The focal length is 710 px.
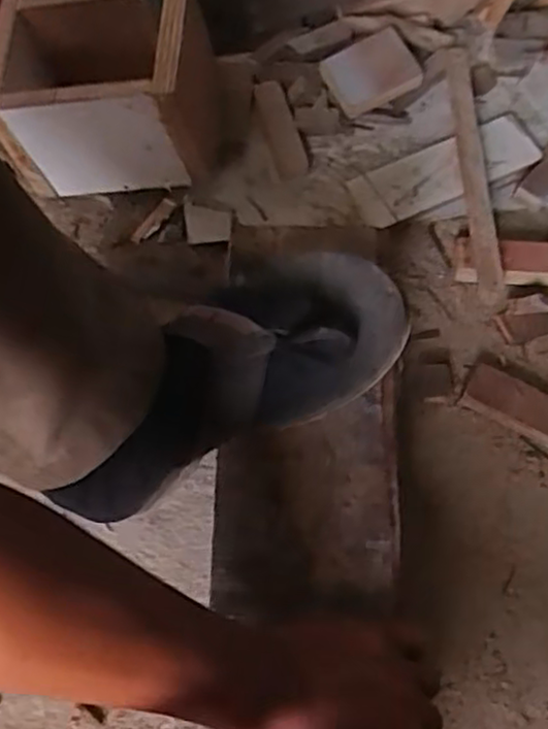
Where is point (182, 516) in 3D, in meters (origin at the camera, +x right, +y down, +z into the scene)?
(-0.069, 0.115, 0.536)

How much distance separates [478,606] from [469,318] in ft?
0.786

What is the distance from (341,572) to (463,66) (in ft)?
1.656

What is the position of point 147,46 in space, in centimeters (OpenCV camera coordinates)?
(-10.2, -25.7, 60.7)

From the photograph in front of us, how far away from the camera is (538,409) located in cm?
55.0

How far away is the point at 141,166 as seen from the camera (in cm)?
60.7

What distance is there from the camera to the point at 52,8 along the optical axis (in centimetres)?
61.1

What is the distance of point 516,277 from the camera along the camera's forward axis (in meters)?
0.603

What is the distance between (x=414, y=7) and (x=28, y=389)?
564 millimetres

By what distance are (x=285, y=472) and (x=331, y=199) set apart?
0.959 ft

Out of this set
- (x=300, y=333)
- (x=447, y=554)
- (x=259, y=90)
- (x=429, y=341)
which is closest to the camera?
(x=300, y=333)

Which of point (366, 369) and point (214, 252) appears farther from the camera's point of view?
point (214, 252)

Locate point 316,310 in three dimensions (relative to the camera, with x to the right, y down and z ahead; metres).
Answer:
(0.025, -0.031, 0.420)

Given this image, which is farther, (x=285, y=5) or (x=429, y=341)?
(x=285, y=5)

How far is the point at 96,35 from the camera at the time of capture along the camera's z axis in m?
0.615

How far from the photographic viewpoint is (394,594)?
0.417 m

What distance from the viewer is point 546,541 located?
51.9cm

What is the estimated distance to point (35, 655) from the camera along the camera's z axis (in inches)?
9.48

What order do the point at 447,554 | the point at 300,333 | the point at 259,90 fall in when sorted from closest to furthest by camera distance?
the point at 300,333
the point at 447,554
the point at 259,90

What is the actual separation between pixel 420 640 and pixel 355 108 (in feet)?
1.580

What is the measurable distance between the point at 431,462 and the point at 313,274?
0.195 m

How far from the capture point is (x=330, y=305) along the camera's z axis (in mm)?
424

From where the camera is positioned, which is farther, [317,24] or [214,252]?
[317,24]
